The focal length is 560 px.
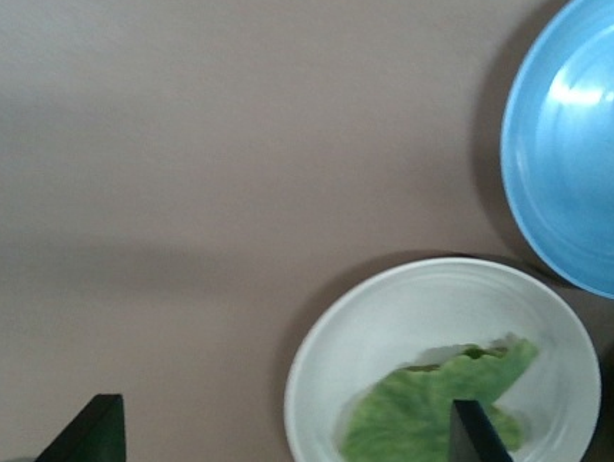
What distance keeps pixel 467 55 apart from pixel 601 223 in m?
0.13

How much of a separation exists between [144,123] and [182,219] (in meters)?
0.06

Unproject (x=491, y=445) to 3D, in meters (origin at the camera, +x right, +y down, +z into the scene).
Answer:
(0.042, 0.048, 0.124)

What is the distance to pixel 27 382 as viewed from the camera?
36.7 cm

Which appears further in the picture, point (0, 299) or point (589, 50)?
point (0, 299)

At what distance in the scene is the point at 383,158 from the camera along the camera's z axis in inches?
13.09

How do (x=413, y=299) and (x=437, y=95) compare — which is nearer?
(x=437, y=95)

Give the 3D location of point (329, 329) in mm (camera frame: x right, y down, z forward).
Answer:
(14, 60, 339)

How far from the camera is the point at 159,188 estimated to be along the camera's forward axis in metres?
0.34

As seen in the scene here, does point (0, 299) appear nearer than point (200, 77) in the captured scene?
No

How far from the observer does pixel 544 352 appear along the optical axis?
1.162 ft

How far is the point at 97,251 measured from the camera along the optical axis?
34.6 cm

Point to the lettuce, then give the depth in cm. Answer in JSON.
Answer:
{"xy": [419, 441], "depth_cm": 36.6}

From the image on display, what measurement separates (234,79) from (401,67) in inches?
3.85

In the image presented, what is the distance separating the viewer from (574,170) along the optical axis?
326 millimetres

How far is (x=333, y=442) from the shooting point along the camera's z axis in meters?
0.37

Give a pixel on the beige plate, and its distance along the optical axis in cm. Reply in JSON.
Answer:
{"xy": [333, 341], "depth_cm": 34.8}

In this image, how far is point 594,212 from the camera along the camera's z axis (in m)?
0.33

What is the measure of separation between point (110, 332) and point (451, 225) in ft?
0.74
